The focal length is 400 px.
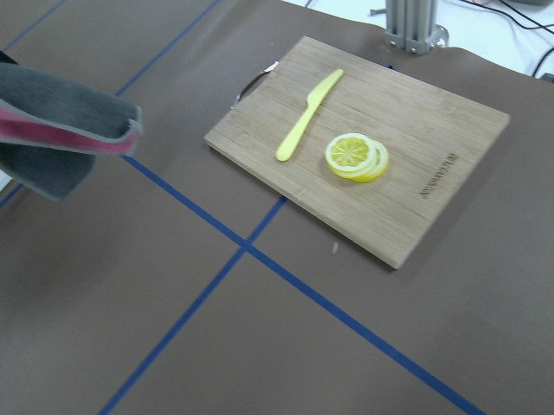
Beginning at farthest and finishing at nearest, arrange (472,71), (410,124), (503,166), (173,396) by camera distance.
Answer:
(472,71) > (410,124) > (503,166) > (173,396)

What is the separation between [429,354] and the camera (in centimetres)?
39.2

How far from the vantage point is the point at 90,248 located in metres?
0.559

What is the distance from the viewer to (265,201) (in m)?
0.527

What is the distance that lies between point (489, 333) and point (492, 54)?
0.386 meters

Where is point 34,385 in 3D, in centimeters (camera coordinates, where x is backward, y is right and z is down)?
(-47.9, -29.3, 21.5)

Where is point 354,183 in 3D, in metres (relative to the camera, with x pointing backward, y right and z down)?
(-0.487, 0.093, -0.027)

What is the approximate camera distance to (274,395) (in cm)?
40.8

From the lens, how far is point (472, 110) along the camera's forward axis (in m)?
0.500

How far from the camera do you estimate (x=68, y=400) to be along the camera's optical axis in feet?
1.505

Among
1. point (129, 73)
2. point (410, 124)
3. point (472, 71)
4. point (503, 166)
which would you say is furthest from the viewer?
point (129, 73)

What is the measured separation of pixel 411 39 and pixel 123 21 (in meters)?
0.589

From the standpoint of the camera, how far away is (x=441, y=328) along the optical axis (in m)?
0.401

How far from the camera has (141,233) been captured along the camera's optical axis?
0.551m

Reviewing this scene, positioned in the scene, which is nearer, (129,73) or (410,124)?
(410,124)

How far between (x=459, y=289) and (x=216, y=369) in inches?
10.67

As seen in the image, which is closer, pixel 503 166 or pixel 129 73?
pixel 503 166

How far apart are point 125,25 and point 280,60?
1.241ft

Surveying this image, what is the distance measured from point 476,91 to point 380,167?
0.182m

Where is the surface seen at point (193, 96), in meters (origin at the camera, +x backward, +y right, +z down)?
(-0.662, -0.140, -0.182)

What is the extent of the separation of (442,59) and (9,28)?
3.165 ft

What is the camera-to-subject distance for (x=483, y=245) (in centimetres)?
42.9

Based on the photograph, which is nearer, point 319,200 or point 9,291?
point 319,200
